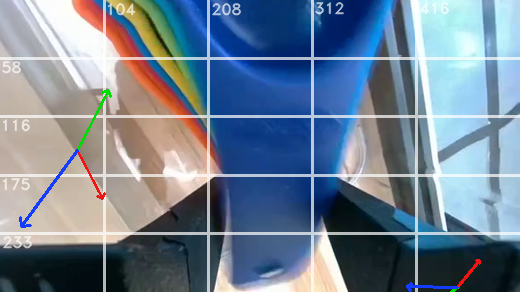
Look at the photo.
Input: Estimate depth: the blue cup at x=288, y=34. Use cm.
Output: 6.5
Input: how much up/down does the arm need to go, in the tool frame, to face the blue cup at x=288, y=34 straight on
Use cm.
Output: 5.5 up
